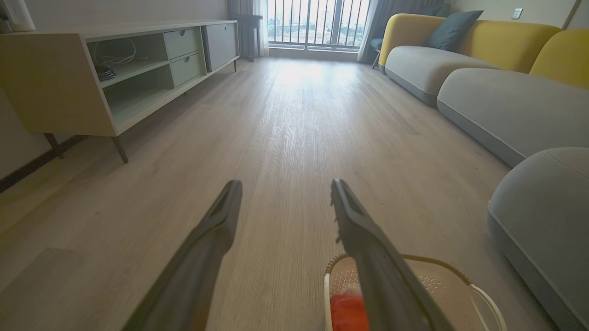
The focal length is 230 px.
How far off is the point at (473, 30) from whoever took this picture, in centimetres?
203.1 centimetres
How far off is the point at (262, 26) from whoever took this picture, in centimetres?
323.3 centimetres
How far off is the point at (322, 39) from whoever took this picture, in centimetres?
366.4 centimetres
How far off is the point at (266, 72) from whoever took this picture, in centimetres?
266.8 centimetres
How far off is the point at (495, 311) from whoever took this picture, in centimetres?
36.9 centimetres
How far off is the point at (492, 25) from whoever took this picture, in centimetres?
183.6 centimetres
